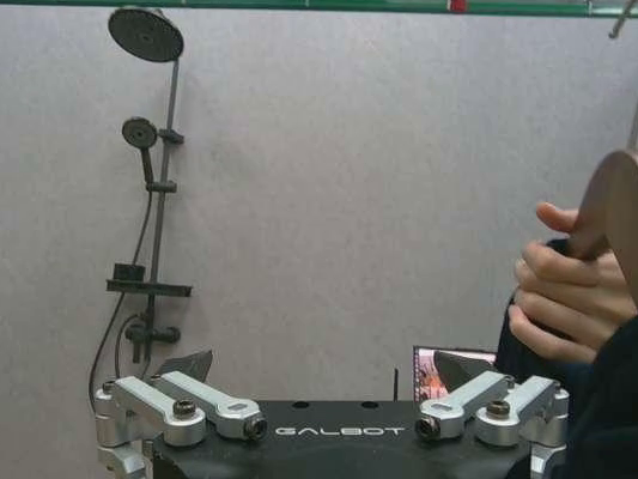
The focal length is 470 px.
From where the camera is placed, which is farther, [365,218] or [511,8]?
[511,8]

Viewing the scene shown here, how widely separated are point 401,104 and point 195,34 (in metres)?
0.823

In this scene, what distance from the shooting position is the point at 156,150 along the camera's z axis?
1729 mm

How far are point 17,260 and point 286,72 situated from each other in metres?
1.234

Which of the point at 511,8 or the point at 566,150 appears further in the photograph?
the point at 511,8

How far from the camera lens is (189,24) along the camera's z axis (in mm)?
1762

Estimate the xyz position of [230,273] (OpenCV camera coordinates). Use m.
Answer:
(-0.319, 0.122, 1.667)

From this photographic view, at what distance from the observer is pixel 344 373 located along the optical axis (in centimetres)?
161.1

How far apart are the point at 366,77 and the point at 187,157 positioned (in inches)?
28.37

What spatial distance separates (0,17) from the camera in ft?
5.962

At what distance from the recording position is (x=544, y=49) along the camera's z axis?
1703 millimetres

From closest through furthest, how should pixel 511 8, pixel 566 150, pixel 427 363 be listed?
pixel 427 363
pixel 566 150
pixel 511 8

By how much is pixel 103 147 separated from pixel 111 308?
1.987 feet

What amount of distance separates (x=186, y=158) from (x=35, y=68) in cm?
72.2

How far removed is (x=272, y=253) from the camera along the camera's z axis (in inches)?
65.67

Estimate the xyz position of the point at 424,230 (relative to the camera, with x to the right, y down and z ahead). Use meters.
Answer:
(0.366, -0.032, 1.652)

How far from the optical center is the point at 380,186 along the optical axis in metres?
1.677

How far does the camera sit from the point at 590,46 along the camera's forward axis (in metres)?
1.697

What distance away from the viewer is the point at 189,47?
1.747m

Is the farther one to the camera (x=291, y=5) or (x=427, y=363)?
(x=291, y=5)

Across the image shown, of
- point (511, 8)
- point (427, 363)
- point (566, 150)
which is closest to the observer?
point (427, 363)

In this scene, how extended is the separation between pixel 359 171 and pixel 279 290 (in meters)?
0.510

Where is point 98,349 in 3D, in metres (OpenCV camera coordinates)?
(-0.802, 0.398, 1.654)
